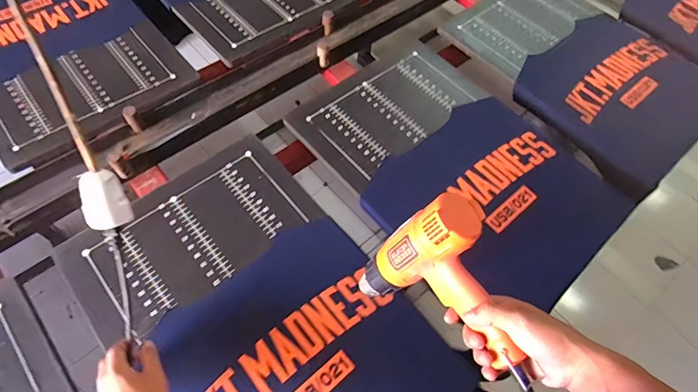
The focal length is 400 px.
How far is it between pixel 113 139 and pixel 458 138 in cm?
68.3

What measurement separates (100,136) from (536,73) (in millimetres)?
943

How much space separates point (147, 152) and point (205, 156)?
0.365 feet

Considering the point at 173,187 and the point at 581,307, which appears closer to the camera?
the point at 173,187

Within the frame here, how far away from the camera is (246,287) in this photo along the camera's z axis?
0.666 m

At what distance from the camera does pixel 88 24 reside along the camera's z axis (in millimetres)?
1003

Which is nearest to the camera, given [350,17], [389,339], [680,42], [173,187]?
[389,339]

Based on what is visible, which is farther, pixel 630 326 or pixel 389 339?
pixel 630 326

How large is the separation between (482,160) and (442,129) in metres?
0.103

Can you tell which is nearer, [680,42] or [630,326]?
[680,42]

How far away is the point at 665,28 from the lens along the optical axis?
1125mm

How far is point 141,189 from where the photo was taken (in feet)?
2.522

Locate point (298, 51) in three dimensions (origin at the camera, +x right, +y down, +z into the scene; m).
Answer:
(-0.119, -0.339, 0.948)

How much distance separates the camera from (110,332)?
2.038ft

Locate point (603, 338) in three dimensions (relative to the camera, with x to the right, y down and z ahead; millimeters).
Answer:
(1221, 683, 1932)

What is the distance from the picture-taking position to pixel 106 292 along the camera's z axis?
656 millimetres

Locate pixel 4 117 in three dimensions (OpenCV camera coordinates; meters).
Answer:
(-0.700, -0.160, 0.821)

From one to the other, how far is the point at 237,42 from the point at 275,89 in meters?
0.164

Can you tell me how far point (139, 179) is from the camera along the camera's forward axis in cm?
77.1

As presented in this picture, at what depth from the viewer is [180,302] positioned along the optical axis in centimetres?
64.2

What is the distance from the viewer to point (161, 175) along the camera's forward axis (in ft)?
2.584

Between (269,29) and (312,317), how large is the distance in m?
0.721

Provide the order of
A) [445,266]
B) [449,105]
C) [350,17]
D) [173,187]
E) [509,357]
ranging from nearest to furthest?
[509,357], [445,266], [173,187], [449,105], [350,17]
